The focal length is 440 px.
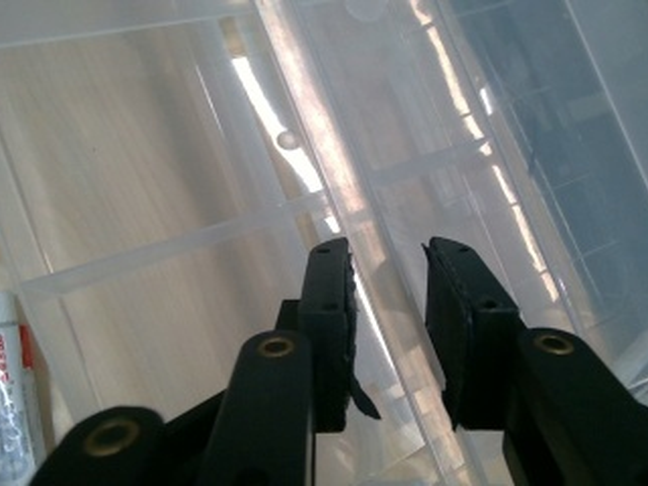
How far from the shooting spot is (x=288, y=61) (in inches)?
12.06

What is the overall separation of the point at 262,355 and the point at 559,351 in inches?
1.83

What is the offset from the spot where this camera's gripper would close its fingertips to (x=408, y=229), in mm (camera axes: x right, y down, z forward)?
(43, -16, 194)

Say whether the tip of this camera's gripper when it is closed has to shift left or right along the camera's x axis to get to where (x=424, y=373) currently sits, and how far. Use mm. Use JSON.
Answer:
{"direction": "right", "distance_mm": 51}

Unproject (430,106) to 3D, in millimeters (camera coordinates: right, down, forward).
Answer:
(80, -103, 326)

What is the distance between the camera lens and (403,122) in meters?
0.319

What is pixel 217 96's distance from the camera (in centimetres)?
28.9

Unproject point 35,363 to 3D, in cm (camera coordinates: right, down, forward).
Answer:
(-15.0, 6.3, 24.0)

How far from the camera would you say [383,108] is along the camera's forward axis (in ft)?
1.043

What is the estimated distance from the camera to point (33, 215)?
0.825 ft

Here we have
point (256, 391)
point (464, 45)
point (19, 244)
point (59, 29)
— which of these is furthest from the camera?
point (464, 45)

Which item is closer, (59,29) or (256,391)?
(256,391)

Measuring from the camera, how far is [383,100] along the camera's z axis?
31.9 centimetres

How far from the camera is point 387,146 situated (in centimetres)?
31.3

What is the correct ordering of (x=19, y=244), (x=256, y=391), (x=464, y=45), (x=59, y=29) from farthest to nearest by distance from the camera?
(x=464, y=45)
(x=59, y=29)
(x=19, y=244)
(x=256, y=391)

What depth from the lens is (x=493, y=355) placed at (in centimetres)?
7.4

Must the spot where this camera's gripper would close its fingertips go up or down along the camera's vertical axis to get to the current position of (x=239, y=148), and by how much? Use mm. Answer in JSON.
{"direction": "up", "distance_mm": 67}

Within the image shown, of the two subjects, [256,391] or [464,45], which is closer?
[256,391]

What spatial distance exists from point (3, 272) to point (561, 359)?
272 mm

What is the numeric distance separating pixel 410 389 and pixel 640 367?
0.193 metres

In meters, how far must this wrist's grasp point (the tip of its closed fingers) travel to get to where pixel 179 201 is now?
0.193

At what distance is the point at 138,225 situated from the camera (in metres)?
0.263

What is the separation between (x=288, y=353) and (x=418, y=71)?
309mm

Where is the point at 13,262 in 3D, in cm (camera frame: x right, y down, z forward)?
(-16.5, 1.0, 24.5)

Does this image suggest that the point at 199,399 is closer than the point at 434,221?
Yes

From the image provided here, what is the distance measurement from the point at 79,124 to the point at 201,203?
0.269 feet

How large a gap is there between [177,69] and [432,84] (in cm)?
18.2
